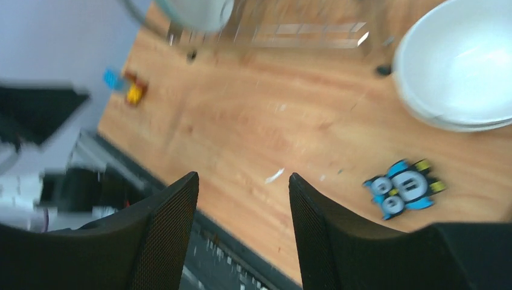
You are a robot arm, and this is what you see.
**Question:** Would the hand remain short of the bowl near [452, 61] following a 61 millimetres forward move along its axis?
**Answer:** yep

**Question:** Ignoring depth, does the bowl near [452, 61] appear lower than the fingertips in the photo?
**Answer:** nope

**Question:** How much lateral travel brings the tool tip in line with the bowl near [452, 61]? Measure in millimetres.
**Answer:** right by 200 millimetres

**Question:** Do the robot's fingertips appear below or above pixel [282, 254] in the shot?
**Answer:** above

